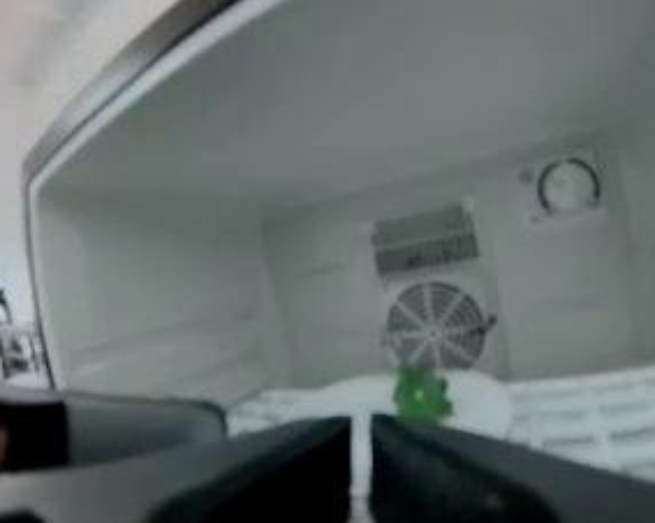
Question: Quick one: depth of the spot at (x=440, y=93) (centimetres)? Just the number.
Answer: 14.4

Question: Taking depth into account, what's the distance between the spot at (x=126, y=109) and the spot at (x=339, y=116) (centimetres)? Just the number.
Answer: 9.4

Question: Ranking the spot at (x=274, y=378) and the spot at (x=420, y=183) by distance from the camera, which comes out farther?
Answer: spot at (x=274, y=378)

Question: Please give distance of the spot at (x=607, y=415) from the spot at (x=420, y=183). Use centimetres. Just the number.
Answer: 20.8

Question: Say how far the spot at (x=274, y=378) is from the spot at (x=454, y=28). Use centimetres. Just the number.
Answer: 32.9

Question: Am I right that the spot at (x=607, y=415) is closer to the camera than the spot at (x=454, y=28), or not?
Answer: No

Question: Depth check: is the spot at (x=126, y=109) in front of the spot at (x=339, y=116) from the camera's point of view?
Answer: Yes

